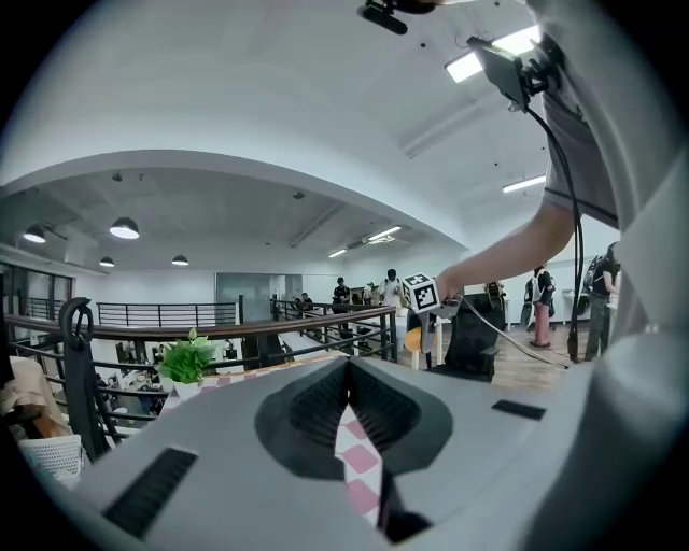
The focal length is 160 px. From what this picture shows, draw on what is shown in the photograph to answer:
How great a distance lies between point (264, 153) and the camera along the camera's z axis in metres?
1.006

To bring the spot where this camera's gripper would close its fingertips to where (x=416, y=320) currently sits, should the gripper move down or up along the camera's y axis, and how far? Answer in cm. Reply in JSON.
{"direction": "down", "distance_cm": 6.9}

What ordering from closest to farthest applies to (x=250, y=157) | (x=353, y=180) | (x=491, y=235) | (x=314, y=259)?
(x=250, y=157)
(x=353, y=180)
(x=491, y=235)
(x=314, y=259)

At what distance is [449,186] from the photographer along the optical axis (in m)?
3.092

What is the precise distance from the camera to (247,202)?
3.134m

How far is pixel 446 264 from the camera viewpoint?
14.400ft

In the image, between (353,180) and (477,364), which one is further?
(353,180)

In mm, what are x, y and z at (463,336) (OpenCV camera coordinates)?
(1125, 560, 1282)

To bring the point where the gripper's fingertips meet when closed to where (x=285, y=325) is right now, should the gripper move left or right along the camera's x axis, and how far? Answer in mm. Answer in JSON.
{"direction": "left", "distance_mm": 407}

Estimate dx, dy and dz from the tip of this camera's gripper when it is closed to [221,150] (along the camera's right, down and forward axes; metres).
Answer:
(-0.890, -0.967, 0.703)

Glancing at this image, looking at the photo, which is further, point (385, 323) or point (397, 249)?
point (397, 249)

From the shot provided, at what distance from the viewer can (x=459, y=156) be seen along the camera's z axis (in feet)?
7.302

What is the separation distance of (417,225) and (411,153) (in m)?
1.312

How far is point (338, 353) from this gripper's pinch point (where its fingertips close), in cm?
107.2

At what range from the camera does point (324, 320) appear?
4.029 feet

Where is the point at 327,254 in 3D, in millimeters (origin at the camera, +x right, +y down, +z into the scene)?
(-588, -808, 5698)

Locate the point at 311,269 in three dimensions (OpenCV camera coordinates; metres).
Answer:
(-1.126, -0.262, 5.509)

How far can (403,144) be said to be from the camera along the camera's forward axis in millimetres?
2261

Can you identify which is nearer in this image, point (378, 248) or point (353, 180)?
point (353, 180)

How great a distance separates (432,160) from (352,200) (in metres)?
2.202

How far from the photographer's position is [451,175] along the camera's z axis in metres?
2.758

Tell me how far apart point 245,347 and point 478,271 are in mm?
4739

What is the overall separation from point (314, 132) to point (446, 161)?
259.6 centimetres

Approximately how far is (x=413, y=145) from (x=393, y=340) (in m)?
2.994

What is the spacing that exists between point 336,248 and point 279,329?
16.349ft

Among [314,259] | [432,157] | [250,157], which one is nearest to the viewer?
[250,157]

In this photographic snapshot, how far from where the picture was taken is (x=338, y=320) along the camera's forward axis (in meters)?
1.293
